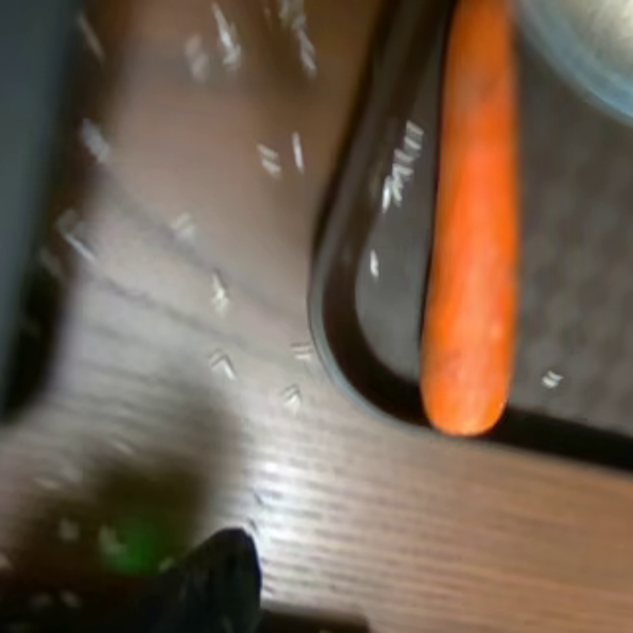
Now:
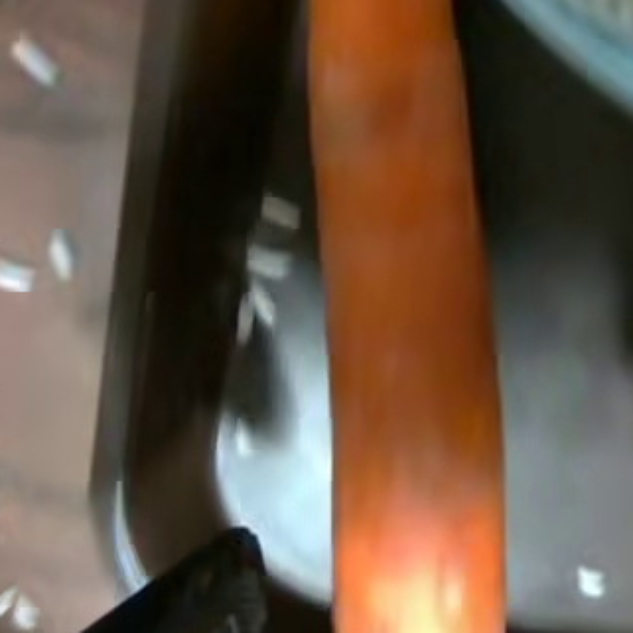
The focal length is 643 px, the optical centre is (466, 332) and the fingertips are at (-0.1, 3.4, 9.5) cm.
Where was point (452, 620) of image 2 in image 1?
[497, 338]
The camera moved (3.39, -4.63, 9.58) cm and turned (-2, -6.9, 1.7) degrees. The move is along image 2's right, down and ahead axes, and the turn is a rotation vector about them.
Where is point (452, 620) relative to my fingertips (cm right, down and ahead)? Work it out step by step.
Match in image 1: (497, 338)
Lens distortion: small
With the camera's turn undone = (497, 338) rotated by (2, 6.9, -1.7) degrees = (575, 313)
Parallax in y = 313 − 620 = -307 px
Pixels from centre = 313 − 332 = -19 px
Depth = (focal length × move down − pixels from centre × move ahead) ÷ parallax = (643 × (-4.63) − (-19) × 9.58) ÷ (-307) = (-2977.09 − (-182.02)) ÷ (-307) = -2795.07 ÷ (-307) = 9.1 cm
Right of the camera = (x − centre x) × depth ÷ focal length = (452 − 466) × 9.1 ÷ 643 = -0.2 cm
Down from the camera = (y − centre y) × depth ÷ focal length = (620 − 332) × 9.1 ÷ 643 = 4.1 cm
Offset = (right, down, depth) − fingertips = (-0.2, 4.1, 9.1) − (-0.1, 3.4, 9.5) = (-0.1, 0.7, -0.4) cm
If I closed now, would that point be between the fingertips? yes
